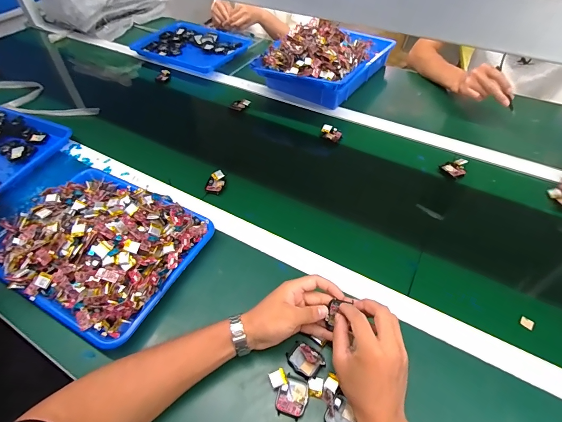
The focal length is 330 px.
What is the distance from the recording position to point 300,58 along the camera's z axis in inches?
30.20

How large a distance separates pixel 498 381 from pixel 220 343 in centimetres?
35.9

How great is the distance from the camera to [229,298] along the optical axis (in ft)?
1.72

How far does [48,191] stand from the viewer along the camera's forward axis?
0.57 m

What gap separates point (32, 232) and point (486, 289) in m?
0.73

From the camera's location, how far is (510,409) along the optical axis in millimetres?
405

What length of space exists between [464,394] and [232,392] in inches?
11.64

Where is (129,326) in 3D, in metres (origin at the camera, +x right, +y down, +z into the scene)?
(-0.216, 0.163, 0.458)

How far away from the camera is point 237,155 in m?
1.00

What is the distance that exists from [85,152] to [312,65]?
0.55 meters

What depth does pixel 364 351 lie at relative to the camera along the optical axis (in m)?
0.36

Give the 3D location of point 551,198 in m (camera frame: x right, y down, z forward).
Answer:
(0.513, -0.024, 0.633)

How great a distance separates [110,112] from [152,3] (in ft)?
1.38

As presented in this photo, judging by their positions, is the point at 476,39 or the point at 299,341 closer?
the point at 476,39

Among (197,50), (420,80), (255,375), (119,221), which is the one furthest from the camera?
(197,50)

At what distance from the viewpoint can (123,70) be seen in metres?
1.20

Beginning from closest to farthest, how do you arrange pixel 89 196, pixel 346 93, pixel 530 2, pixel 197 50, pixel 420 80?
1. pixel 530 2
2. pixel 89 196
3. pixel 346 93
4. pixel 420 80
5. pixel 197 50

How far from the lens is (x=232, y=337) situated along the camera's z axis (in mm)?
407

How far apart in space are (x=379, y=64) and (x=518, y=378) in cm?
80.3

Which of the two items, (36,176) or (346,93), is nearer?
(36,176)

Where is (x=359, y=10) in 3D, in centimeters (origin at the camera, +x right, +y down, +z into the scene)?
(6.8, -17.3, 28.4)

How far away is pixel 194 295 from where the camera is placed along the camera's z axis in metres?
0.51

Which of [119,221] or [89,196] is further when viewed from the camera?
[89,196]
